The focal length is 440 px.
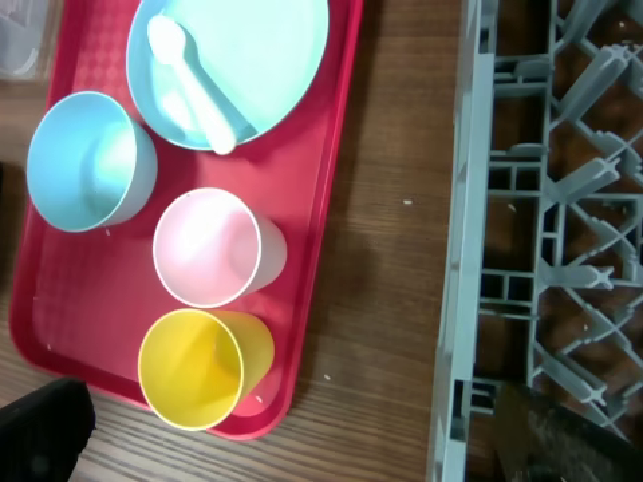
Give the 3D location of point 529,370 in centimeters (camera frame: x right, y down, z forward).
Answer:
(13.0, 8.1, 28.2)

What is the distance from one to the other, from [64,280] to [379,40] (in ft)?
1.17

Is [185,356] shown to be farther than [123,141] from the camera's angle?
No

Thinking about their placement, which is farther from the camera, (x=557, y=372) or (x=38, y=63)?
(x=38, y=63)

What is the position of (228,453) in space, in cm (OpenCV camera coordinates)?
(-7.6, 17.4, 34.9)

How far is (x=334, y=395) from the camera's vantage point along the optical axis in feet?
1.08

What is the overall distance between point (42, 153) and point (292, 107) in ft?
0.76

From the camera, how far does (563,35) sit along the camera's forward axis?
287 mm

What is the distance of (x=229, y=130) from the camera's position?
0.33 metres

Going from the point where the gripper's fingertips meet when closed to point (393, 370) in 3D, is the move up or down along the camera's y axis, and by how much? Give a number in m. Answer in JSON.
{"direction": "down", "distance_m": 0.059}

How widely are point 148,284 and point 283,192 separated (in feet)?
0.49

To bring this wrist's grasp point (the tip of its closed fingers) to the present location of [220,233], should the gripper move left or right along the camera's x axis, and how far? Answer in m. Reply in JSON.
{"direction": "left", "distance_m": 0.067}

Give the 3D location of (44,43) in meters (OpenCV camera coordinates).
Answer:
(-0.287, -0.206, 0.426)

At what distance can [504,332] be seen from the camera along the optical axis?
0.30 meters

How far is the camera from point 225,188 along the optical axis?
0.36 metres

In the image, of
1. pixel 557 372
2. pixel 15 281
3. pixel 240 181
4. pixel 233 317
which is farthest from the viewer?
pixel 15 281

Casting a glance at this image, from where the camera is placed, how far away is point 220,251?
0.32 m

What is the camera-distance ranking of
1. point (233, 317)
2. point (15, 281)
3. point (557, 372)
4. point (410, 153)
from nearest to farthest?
point (557, 372), point (233, 317), point (410, 153), point (15, 281)

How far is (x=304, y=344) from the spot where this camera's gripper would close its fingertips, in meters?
0.25

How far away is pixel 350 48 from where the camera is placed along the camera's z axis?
1.065ft

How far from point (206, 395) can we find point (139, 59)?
0.970ft

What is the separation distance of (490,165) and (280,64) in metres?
0.18

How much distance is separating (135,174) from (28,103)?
0.21m

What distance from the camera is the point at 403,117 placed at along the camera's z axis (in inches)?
12.92

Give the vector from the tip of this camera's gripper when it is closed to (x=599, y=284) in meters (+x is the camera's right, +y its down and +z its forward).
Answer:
(0.139, -0.014, 0.121)

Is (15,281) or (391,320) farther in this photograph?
(15,281)

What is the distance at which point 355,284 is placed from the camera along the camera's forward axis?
1.082 feet
